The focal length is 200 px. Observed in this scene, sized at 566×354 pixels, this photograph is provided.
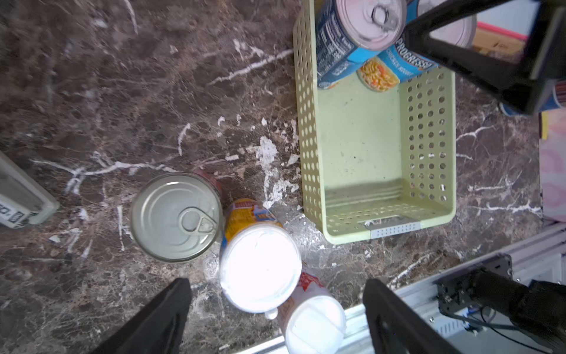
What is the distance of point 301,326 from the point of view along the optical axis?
0.625 feet

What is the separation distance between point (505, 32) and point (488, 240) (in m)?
0.370

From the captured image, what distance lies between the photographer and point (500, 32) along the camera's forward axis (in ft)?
0.948

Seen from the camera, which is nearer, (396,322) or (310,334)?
(396,322)

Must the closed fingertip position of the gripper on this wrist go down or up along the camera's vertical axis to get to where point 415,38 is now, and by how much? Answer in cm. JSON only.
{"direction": "up", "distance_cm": 13.1}

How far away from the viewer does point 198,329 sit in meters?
0.285

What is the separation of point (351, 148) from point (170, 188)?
0.890 ft

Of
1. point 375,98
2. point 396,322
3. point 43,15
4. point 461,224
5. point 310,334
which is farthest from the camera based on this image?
point 461,224

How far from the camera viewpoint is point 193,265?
0.279 metres

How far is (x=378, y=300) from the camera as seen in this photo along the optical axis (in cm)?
8.8

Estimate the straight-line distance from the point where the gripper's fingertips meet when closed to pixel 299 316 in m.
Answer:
0.123

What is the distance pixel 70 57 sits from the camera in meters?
0.233

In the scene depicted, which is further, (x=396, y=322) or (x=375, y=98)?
(x=375, y=98)

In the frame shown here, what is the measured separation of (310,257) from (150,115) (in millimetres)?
301

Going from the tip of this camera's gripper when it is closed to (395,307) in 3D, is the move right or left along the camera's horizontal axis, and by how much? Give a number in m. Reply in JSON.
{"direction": "right", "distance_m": 0.046}

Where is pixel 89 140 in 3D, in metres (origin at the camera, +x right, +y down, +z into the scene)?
(-0.229, -0.041, 0.242)

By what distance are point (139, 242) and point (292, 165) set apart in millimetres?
209

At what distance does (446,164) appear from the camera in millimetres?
278

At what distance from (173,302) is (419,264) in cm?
45.1

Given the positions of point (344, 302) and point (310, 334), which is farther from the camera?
point (344, 302)

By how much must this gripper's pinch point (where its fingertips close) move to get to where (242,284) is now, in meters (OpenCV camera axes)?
(-0.026, 0.026, 0.056)

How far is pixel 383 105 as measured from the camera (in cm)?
33.8

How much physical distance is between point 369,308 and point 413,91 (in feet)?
1.114

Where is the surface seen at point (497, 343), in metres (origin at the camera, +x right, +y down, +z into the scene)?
(0.497, 0.350, 0.443)

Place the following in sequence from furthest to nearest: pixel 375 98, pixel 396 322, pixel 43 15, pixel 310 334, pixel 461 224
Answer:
pixel 461 224 → pixel 375 98 → pixel 43 15 → pixel 310 334 → pixel 396 322

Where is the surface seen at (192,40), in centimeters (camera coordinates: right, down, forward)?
(-11.3, -16.9, 26.4)

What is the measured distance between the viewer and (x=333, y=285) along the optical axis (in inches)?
13.25
